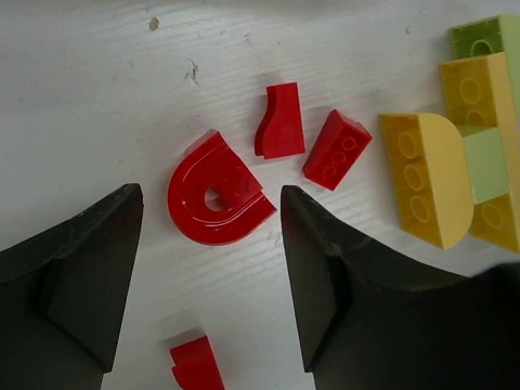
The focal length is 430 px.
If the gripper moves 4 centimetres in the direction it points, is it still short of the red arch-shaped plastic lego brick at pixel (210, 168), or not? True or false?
False.
